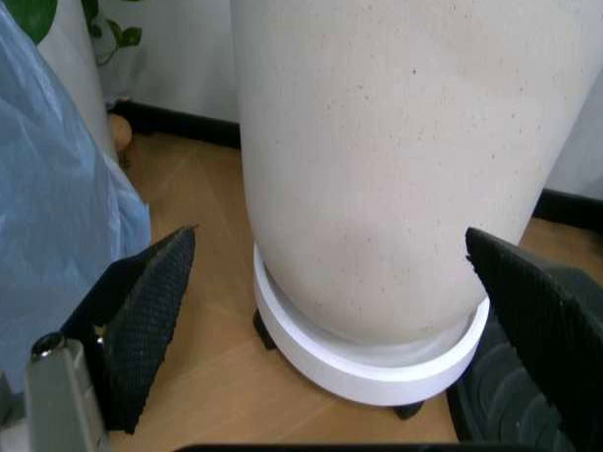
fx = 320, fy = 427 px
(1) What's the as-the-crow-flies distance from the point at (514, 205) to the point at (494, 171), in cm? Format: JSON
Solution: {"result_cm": 5.1}
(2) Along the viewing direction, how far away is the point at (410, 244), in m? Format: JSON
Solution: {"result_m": 0.305}
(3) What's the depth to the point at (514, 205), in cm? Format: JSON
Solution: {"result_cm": 29.9}
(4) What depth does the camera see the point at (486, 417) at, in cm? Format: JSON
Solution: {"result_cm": 44.0}
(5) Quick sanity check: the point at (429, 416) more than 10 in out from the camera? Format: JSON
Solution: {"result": true}
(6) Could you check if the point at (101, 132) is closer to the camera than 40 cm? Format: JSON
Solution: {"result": false}
